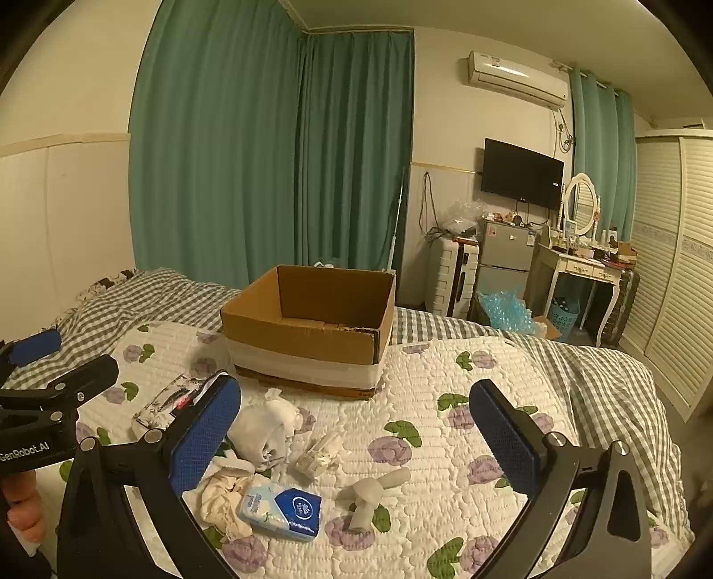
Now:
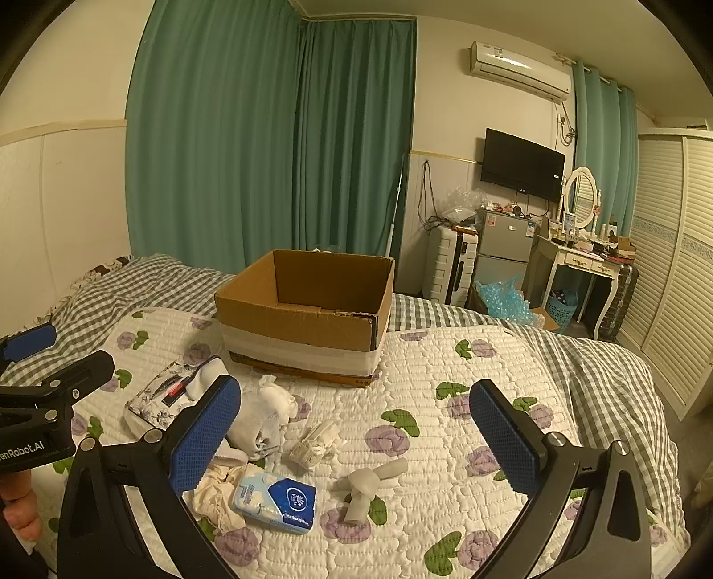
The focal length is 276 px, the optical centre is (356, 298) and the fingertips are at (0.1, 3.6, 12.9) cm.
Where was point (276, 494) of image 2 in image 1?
[282, 503]
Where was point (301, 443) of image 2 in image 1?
[306, 454]
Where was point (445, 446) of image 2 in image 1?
[447, 455]
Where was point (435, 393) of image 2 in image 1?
[436, 404]
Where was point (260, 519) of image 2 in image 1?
[267, 527]
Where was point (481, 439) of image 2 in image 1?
[482, 447]
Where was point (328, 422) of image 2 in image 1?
[332, 433]
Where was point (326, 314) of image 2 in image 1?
[330, 329]
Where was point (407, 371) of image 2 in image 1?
[409, 383]
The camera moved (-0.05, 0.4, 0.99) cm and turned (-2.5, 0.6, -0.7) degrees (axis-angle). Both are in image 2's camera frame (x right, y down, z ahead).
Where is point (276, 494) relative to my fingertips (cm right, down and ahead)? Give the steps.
Same point in image 1: (282, 503)
Lens distortion: too large to triangulate
Depth ≈ 18.9 cm
Right of the camera ≈ -7.1 cm
Down from the camera ≈ 17.2 cm
From the fingertips = (right, down, depth) − fingertips = (-7.1, 17.2, 18.9) − (0.1, 3.6, 12.9) = (-7.2, 13.6, 6.0) cm
Between the fingers? no
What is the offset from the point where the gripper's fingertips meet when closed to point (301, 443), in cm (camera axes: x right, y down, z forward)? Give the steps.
Same point in image 1: (306, 454)
Lens distortion: too large to triangulate
Depth ≈ 24.8 cm
Right of the camera ≈ -5.6 cm
Down from the camera ≈ 14.7 cm
From the fingertips = (right, down, depth) − fingertips = (-5.6, 14.7, 24.8) − (0.1, 3.6, 12.9) = (-5.7, 11.1, 11.9) cm
Between the fingers? no
